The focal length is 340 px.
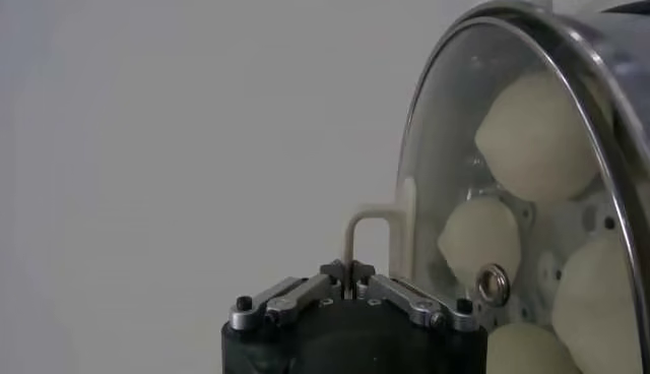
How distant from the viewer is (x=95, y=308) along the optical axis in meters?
0.509

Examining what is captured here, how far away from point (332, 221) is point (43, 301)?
1.511 ft

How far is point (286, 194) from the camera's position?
0.509 metres

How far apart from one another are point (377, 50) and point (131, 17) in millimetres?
375

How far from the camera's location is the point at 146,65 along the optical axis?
50.5 centimetres

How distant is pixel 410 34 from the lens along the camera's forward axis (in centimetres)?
51.7

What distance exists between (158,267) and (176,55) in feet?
1.062

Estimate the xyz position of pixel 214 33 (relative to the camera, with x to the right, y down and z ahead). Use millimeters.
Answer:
(-168, -242, 506)

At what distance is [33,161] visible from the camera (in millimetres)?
506

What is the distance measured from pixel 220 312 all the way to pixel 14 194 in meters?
0.362

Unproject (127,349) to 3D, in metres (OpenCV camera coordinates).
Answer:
(-0.304, 0.240, 0.511)

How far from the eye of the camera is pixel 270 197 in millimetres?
509

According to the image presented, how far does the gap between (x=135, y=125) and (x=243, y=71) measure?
0.183 m

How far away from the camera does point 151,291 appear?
51.0 centimetres

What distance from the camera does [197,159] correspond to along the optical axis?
509mm

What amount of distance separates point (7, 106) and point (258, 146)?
0.383 meters

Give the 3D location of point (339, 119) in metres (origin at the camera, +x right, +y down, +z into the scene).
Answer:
(0.022, -0.111, 0.512)

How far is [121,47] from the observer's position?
50.3cm
